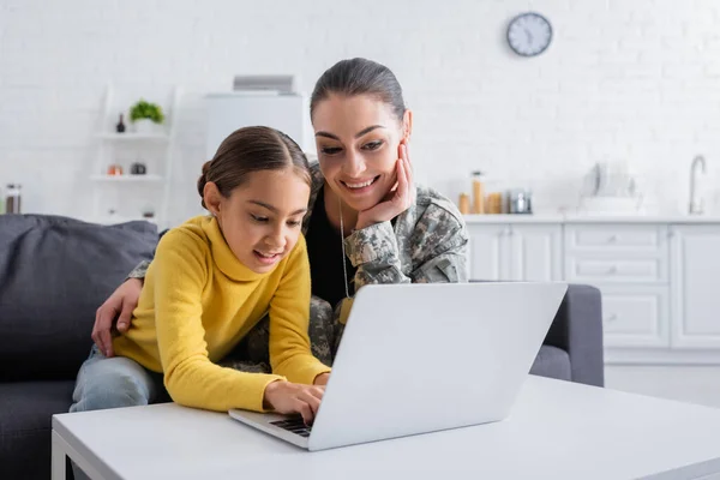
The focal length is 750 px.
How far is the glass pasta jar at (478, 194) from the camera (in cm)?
477.3
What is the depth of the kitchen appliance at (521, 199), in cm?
464.8
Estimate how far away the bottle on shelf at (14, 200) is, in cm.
481.6
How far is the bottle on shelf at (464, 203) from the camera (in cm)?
473.0
